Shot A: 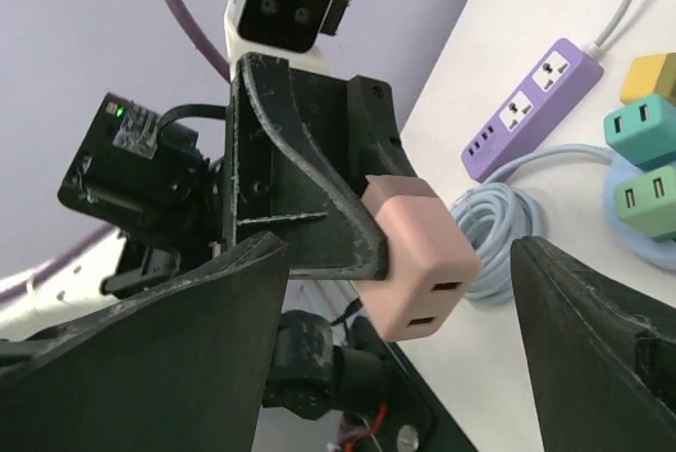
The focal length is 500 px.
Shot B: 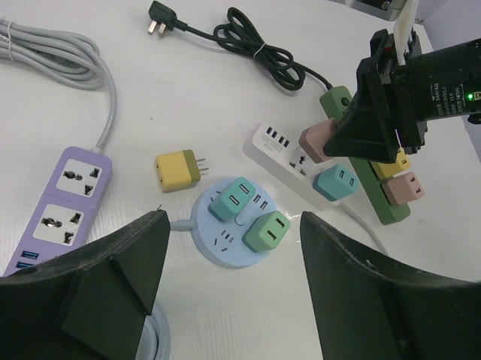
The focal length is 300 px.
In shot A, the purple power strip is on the right.
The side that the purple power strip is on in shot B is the left.
